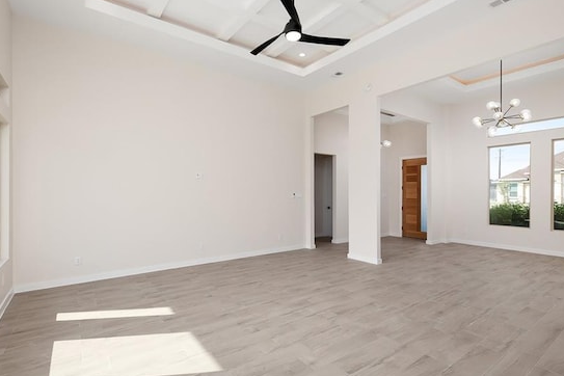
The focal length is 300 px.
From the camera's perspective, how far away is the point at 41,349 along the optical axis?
2.45 metres

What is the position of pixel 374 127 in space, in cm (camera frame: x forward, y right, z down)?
(554, 169, -111)

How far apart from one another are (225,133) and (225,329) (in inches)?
155

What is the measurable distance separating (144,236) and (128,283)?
826 mm

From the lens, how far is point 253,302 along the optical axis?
11.6ft

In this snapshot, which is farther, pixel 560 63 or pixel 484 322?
pixel 560 63

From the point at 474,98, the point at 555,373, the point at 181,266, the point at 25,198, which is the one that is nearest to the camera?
the point at 555,373

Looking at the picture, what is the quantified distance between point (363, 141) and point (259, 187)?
2.29 metres

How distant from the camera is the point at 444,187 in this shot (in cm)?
811

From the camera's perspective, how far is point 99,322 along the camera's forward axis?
9.79 ft

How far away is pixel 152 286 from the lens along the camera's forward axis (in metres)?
4.15

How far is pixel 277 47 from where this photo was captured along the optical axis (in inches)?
210

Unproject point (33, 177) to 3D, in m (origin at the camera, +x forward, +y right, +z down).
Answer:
(4.01, -3.36, -0.14)

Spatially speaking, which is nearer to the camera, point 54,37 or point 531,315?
point 531,315

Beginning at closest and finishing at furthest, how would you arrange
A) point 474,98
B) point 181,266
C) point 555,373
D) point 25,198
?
point 555,373
point 25,198
point 181,266
point 474,98

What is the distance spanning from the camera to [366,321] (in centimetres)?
300

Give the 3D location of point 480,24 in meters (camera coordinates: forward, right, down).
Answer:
(4.14, 2.68, -2.21)

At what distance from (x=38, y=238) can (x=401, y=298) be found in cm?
484

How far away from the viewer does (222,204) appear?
19.0 feet

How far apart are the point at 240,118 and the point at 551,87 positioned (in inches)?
254

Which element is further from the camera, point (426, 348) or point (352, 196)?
point (352, 196)

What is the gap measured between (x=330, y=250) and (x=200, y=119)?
3934mm

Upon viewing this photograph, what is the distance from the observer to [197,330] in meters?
2.80
